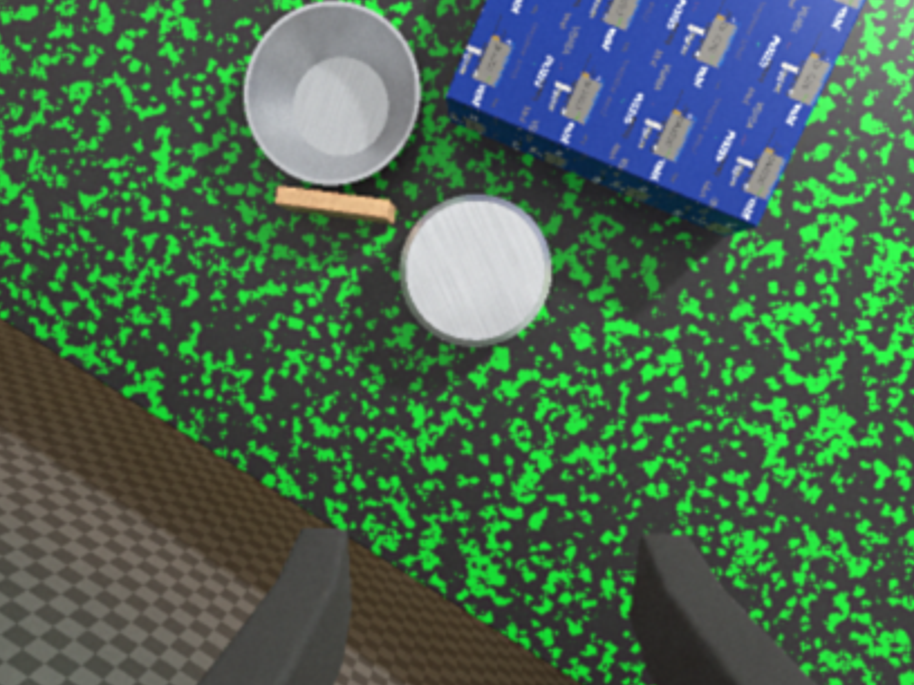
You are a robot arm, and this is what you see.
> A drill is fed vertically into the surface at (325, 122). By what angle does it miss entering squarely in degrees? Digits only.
0
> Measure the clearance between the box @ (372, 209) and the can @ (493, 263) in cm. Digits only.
1.6
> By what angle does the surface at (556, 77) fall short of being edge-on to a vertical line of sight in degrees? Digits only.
90
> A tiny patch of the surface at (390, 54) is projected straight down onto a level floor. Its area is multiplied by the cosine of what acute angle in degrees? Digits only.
55
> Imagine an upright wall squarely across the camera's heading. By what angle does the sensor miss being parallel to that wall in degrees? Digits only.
86
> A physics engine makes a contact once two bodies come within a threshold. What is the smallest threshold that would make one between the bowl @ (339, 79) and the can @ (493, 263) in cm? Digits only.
3.6
